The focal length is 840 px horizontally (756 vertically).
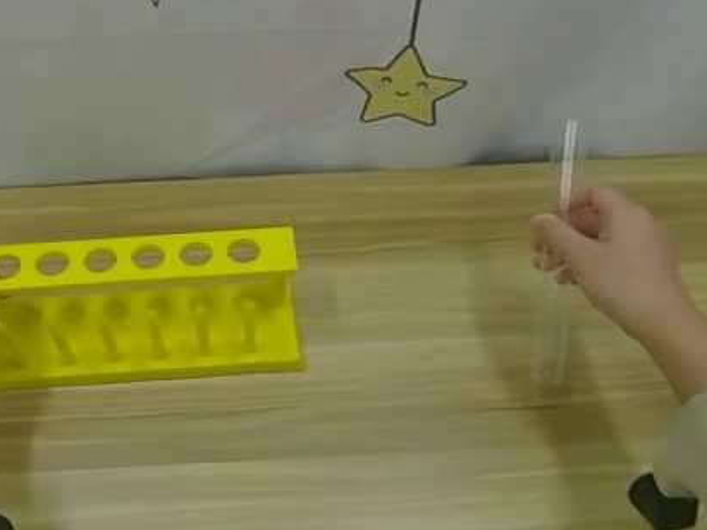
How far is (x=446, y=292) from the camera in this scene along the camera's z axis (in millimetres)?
658

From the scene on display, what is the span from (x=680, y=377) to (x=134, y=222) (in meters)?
0.405

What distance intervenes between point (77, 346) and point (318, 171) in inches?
10.78

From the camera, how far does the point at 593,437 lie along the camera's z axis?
1.971 feet

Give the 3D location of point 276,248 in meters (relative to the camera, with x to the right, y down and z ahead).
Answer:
(-0.052, -0.013, 0.559)

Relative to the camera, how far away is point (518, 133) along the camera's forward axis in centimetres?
71.4

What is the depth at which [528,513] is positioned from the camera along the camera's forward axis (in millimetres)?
572

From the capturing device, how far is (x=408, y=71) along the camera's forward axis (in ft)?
2.086

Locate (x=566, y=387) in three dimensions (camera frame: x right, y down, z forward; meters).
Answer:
(0.146, 0.095, 0.629)

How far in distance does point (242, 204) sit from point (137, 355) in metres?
0.175

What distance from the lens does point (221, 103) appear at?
0.643m

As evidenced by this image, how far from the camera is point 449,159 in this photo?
740mm

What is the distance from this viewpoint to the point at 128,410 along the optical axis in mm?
572

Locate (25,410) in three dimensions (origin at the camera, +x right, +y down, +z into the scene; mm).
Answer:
(-228, 112, 564)

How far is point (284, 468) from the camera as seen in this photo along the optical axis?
568 millimetres

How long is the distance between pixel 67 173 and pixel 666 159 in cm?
51.0
